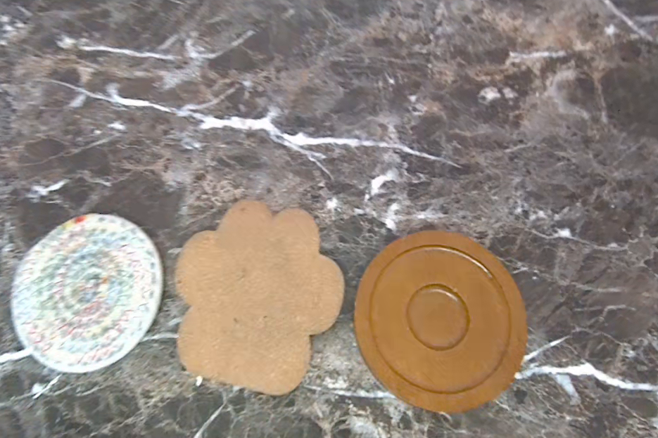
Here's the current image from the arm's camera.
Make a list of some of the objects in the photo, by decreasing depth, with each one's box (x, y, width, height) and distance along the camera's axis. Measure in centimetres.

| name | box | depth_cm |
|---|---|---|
| multicolored woven coaster | [11, 214, 151, 159] | 33.1 |
| brown flower-shaped coaster | [176, 201, 168, 193] | 32.4 |
| brown round wooden coaster | [354, 231, 173, 182] | 30.8 |

